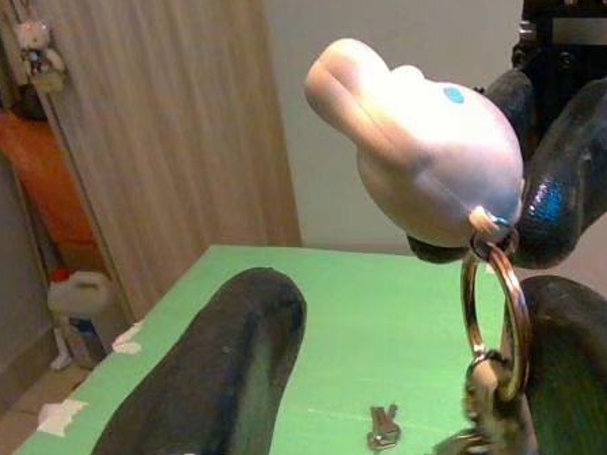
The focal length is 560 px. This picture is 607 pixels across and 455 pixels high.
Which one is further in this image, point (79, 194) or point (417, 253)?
point (79, 194)

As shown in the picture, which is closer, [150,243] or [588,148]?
[588,148]

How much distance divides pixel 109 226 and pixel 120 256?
2.61 inches

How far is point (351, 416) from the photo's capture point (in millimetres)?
521

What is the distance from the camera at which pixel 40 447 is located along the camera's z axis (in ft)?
1.86

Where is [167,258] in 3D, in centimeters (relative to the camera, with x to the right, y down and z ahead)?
(-26.1, 6.2, 109.3)

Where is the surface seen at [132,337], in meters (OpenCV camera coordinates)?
(-0.211, 0.137, 0.699)

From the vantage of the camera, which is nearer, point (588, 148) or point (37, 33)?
point (588, 148)

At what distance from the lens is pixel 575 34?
14.5cm

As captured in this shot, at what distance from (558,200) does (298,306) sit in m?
0.05

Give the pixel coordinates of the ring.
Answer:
[493,304]

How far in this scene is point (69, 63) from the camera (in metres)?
0.96

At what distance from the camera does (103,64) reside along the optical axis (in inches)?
37.33

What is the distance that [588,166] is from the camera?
0.363 feet

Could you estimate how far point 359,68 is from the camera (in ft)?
0.31

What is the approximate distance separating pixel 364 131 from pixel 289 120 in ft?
2.17

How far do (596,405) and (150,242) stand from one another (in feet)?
3.52

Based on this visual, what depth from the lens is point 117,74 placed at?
3.109 ft
